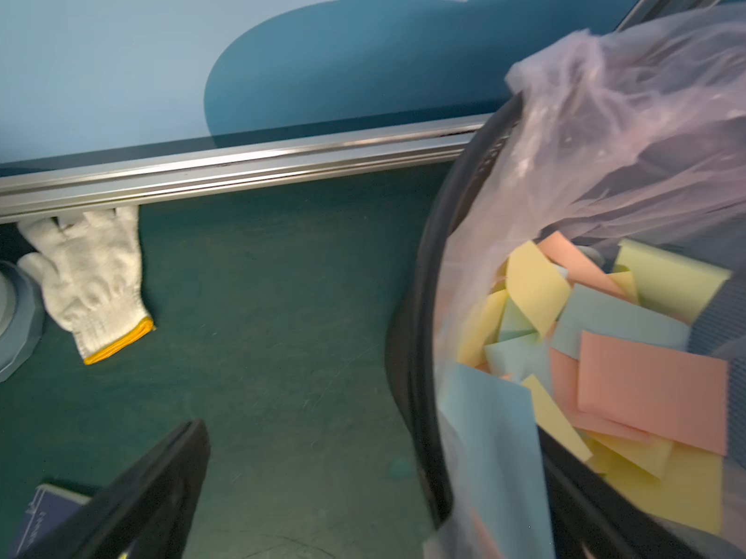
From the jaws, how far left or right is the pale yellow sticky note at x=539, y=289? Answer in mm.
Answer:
Right by 132 mm.
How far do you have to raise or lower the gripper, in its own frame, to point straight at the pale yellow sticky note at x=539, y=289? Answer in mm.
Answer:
Down by 24 mm.
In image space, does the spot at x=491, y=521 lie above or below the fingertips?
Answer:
Below.
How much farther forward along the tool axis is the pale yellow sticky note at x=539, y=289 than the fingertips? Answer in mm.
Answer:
Approx. 134 mm.
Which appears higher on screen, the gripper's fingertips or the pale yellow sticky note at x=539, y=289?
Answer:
The pale yellow sticky note at x=539, y=289.
